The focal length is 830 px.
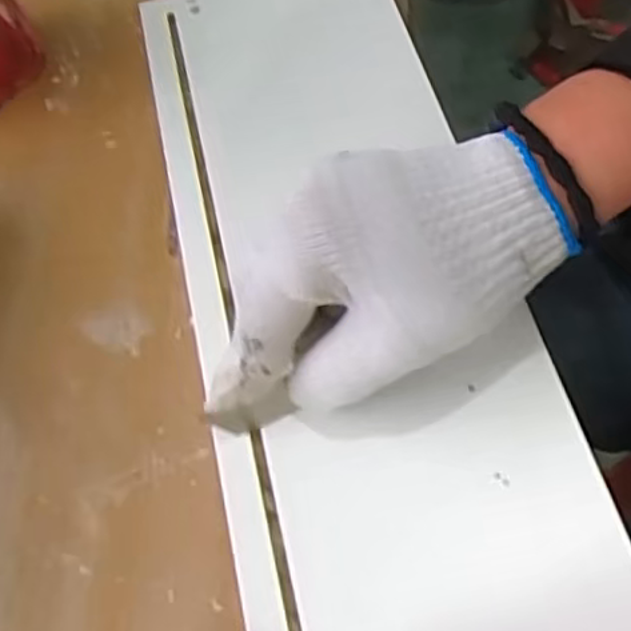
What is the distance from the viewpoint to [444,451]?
0.309 meters

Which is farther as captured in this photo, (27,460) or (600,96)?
(27,460)

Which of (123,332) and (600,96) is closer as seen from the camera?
(600,96)

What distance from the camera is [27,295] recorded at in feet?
1.254

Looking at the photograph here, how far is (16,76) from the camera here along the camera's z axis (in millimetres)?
436

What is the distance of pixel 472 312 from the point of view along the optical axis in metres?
0.267

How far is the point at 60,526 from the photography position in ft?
1.102

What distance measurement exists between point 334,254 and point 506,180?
0.199ft

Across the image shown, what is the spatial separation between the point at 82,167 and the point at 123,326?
9.5 cm

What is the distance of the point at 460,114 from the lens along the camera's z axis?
150.1cm

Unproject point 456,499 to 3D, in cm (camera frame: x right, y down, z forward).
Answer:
(5.1, 6.4, 30.1)

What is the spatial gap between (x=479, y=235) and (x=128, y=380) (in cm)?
16.7

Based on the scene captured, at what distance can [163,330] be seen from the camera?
368mm

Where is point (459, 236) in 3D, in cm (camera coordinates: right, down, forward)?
(4.6, -2.5, 25.8)

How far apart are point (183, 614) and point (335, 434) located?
77 millimetres

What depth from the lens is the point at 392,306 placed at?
0.264 metres

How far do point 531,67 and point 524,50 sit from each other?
37 mm

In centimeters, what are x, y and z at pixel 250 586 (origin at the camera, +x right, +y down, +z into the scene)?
(-1.9, 9.0, 31.0)

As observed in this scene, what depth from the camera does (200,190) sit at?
1.270 ft

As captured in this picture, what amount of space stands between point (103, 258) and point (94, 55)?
0.132 m
